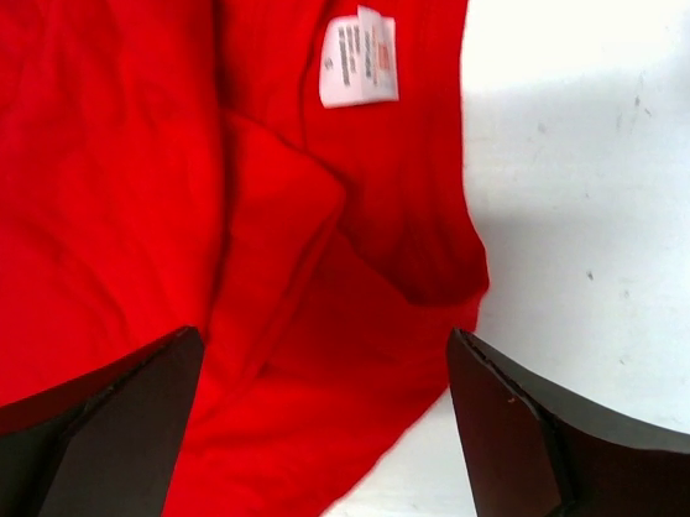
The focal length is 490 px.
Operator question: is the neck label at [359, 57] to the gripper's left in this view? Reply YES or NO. NO.
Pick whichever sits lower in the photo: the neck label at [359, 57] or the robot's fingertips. The robot's fingertips.
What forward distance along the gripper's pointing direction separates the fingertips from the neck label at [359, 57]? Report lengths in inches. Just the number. 3.5
